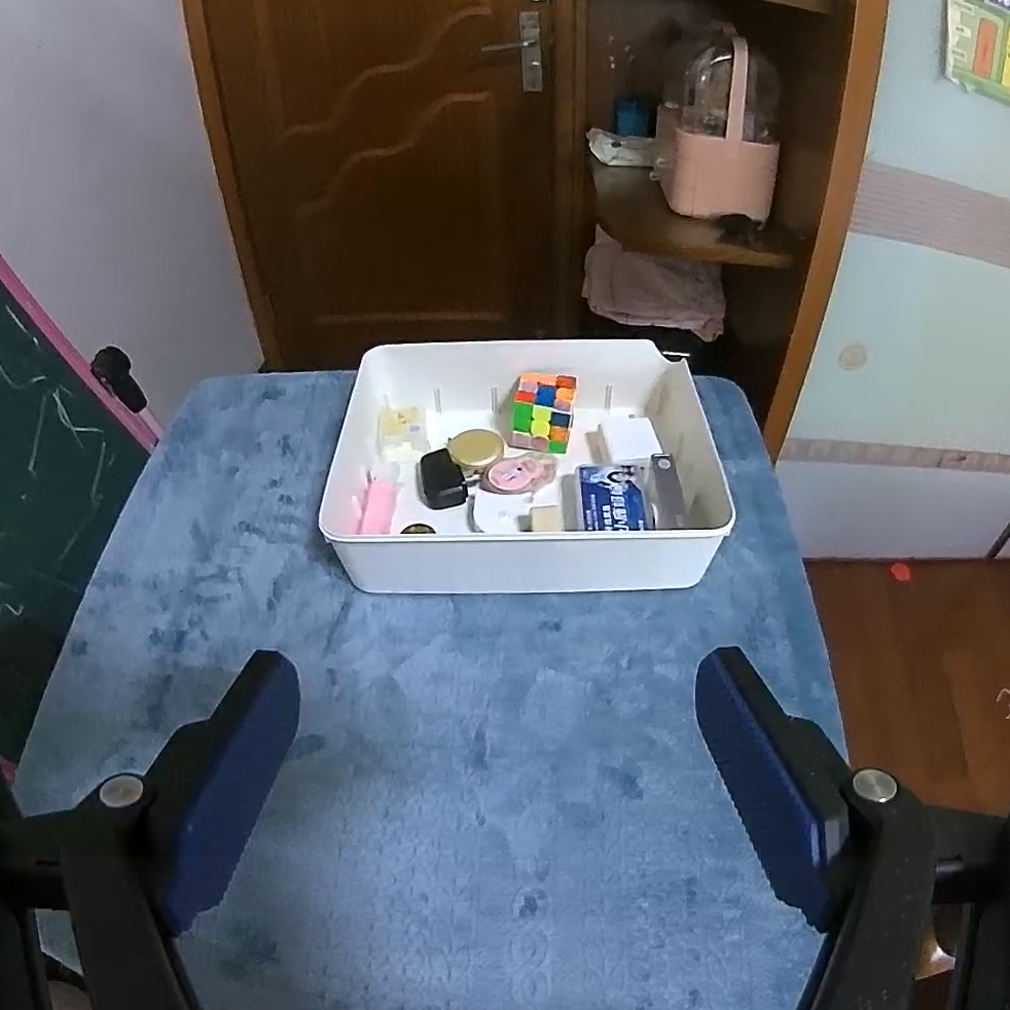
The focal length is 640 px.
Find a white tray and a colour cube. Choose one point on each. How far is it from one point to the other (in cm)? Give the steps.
White tray: at (459, 382), depth: about 63.1 cm
Colour cube: at (544, 400), depth: about 58.4 cm
Difference across the image: about 8.6 cm
Depth difference = 63.1 - 58.4 = 4.7 cm
Straight-line distance = sqrt(difference across the image^2 + depth difference^2) = sqrt(8.6^2 + 4.7^2) = 9.8 cm
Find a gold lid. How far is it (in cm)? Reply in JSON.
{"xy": [476, 446], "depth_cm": 60.3}
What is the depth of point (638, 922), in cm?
32.7
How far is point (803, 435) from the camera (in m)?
1.048
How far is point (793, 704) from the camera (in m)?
0.425
